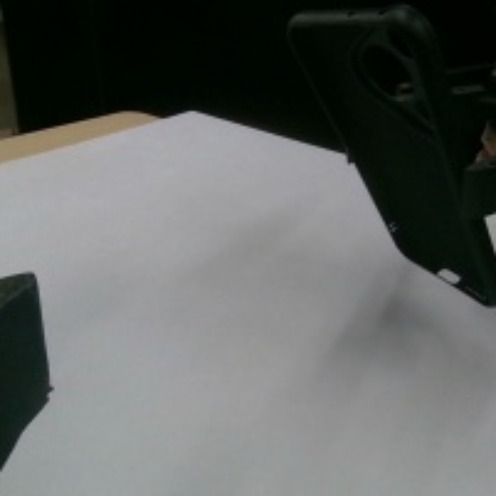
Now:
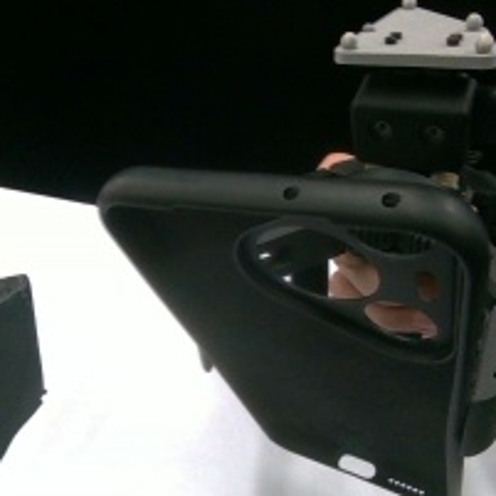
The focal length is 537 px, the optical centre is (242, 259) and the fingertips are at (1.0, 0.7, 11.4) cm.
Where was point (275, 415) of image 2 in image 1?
[405, 231]
